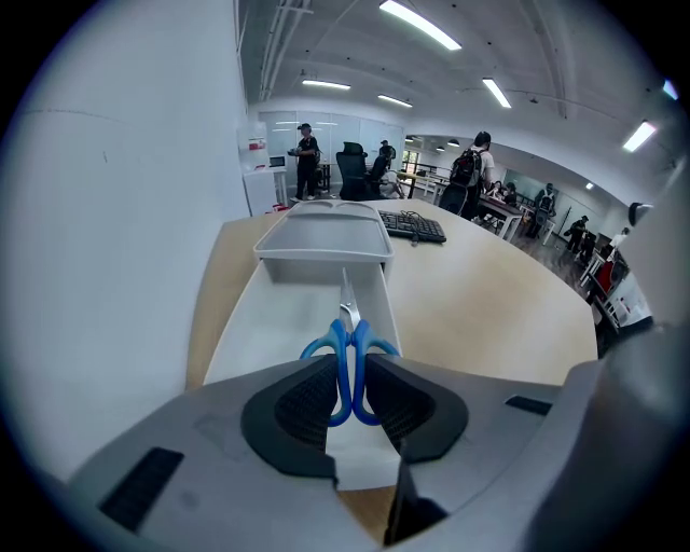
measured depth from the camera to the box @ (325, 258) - 0.20 m
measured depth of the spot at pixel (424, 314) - 0.24 m
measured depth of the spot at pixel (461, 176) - 1.39 m
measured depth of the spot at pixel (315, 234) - 0.25 m
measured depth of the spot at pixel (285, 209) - 1.34 m
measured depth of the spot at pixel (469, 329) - 0.21 m
